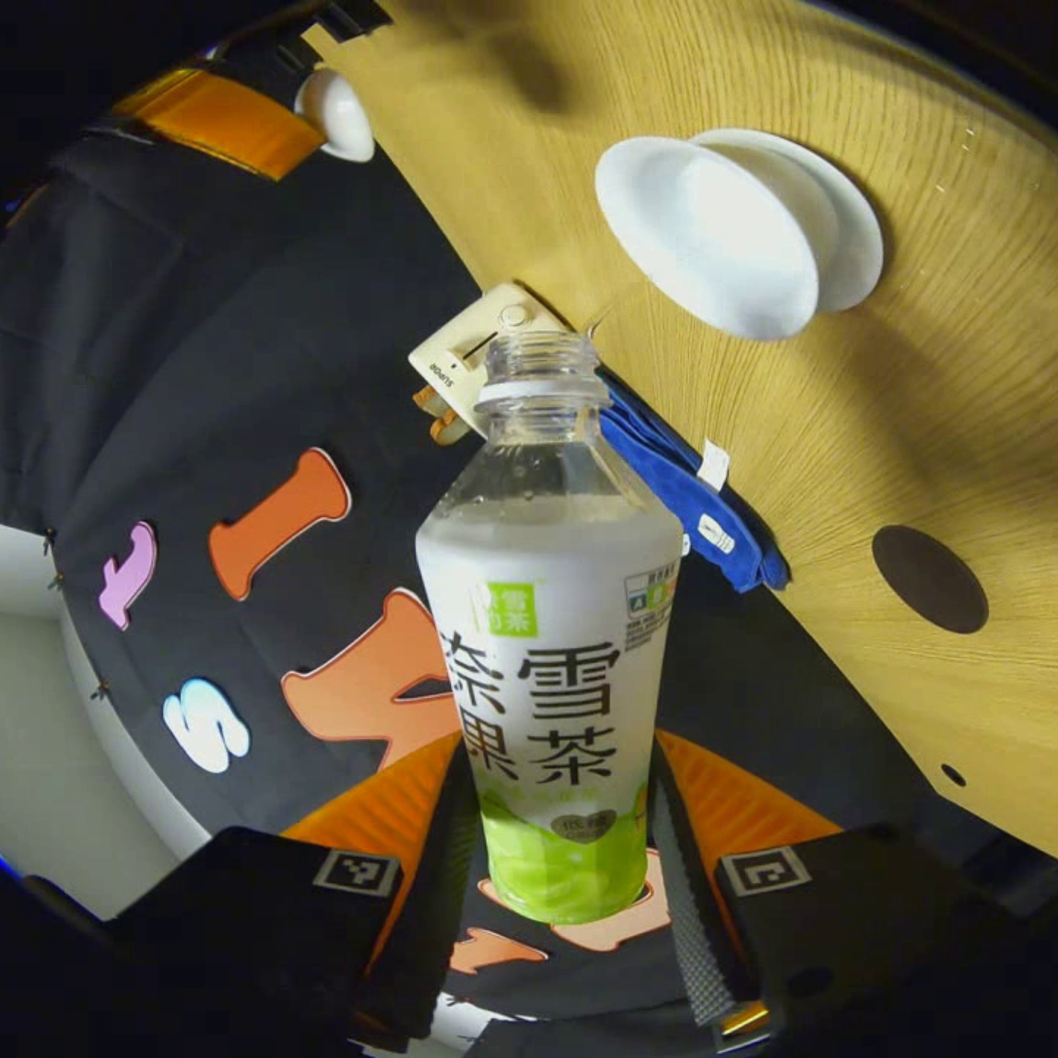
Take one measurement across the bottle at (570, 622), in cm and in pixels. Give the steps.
Actual size ~ 4.9 cm
Endpoints: (443, 652), (672, 599)
Size in the image = sqrt((672 - 443)**2 + (652 - 599)**2) = 235 px
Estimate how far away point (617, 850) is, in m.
0.10
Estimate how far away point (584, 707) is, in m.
0.09
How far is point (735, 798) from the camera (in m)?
0.09
